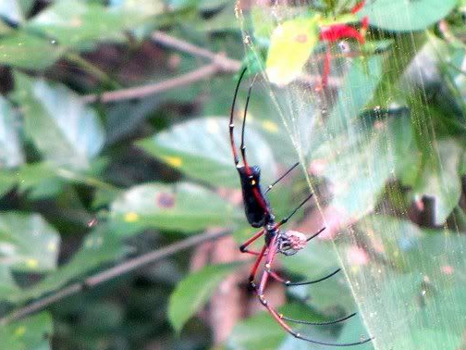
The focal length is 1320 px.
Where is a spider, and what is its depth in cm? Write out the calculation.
Pixel: (271, 231)
Edge pixels: (240, 73), (315, 343)
Size in pixels = √((315 − 240)² + (343 − 73)²) = 280 px
Real size ≈ 13.9 cm
Distance from the camera = focal length × real size / size in pixels = 1320 × 13.9 / 280 = 65.5 cm
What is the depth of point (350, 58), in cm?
62.8
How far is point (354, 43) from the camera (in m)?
0.626
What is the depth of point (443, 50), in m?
0.697
